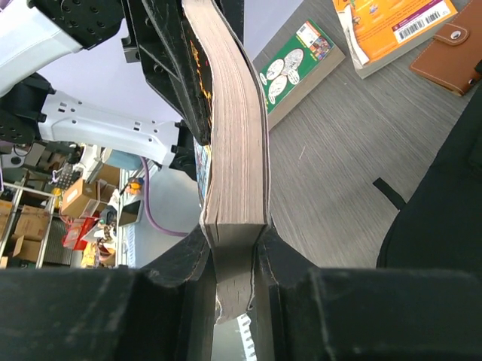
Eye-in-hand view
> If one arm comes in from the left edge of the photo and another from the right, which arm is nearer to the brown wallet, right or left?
right
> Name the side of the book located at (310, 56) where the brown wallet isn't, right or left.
left
